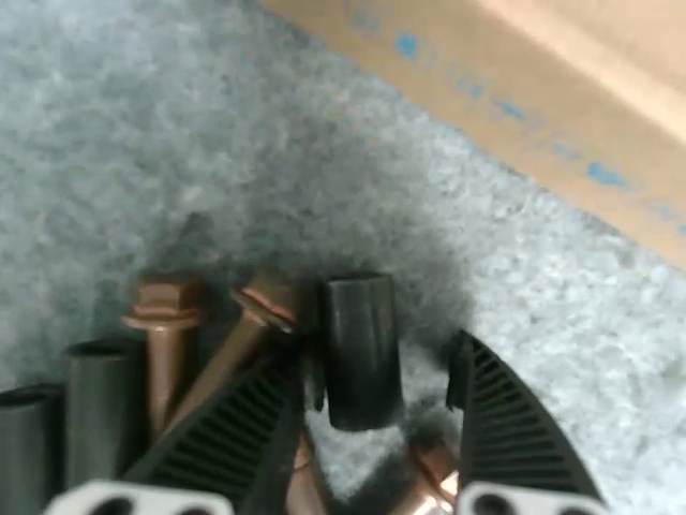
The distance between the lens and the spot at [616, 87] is 6.8 cm.
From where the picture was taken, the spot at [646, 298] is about 12.3 cm away.
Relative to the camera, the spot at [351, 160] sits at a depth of 12.0 cm.
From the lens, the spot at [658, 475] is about 12.5 cm away.
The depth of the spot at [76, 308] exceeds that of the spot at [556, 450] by 3.6 cm.
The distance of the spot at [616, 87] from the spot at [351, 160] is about 6.4 cm.
